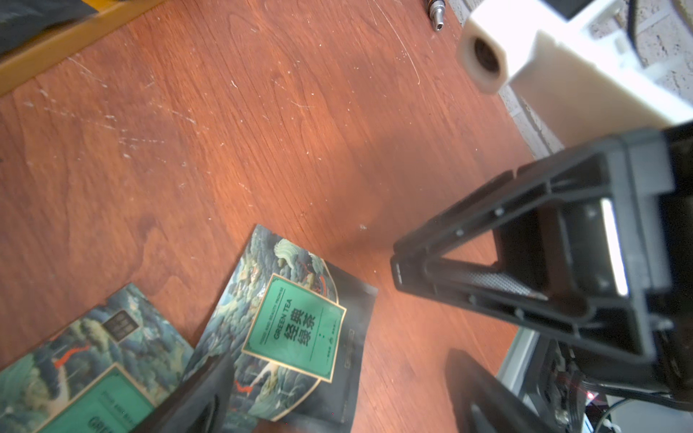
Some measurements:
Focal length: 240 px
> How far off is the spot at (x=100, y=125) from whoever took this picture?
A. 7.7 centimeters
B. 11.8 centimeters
B
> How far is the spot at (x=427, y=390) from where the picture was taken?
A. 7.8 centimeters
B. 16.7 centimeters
B
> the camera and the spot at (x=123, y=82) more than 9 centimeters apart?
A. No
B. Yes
B
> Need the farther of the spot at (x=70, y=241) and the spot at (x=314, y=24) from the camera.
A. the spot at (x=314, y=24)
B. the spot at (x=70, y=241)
A
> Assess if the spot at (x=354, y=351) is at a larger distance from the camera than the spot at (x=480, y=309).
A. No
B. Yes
B
